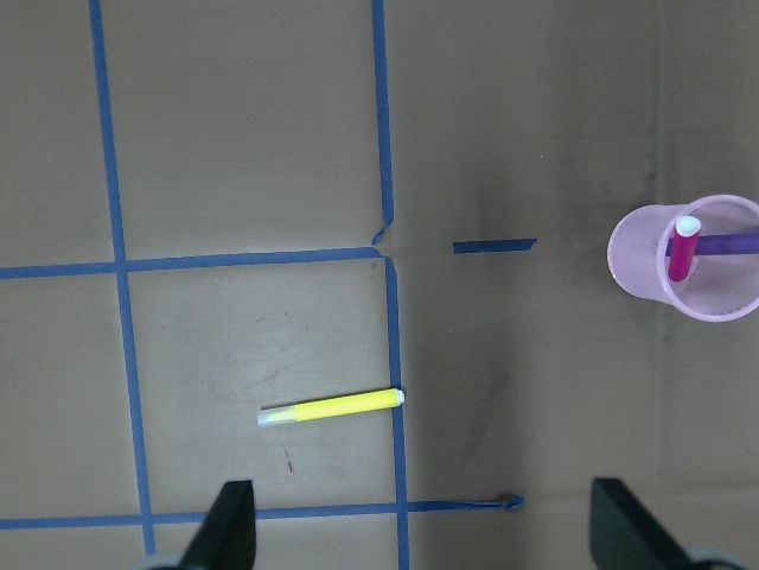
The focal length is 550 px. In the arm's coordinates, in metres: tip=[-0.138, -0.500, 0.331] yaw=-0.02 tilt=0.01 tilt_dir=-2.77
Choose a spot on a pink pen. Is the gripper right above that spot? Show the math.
Pink pen: at (686, 226)
Spot straight below the gripper: (398, 310)
Error right in the image ≈ 0.192 m
Error up in the image ≈ 0.075 m
Image right, in the arm's axes = (cos(yaw), sin(yaw)) = (cos(-0.02), sin(-0.02)) = (1.000, -0.020)
Image up, in the arm's axes = (-sin(yaw), cos(yaw)) = (0.020, 1.000)
Move = error right · image right + error up · image up = 0.192 · (1.000, -0.020) + 0.075 · (0.020, 1.000) = (0.194, 0.071) m
New position = tip + move = (-0.138, -0.500) + (0.194, 0.071) = (0.056, -0.429) m
Distance to move = √(0.194² + 0.071²) = 0.207 m
Lined up (within 0.02 m)? 0.207 ≥ 0.02, so no
